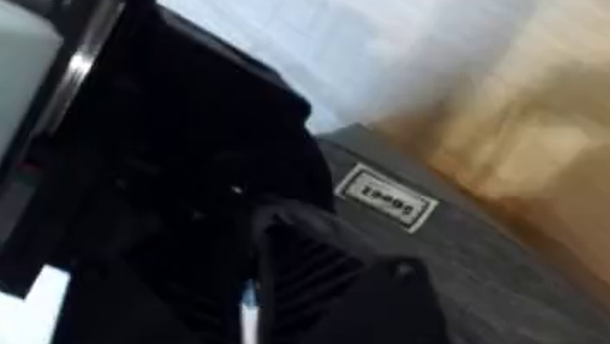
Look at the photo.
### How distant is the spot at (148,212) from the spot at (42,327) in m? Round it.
About 0.29 m, straight-line.

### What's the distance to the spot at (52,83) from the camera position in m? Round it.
About 0.14 m.

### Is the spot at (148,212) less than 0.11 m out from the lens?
no

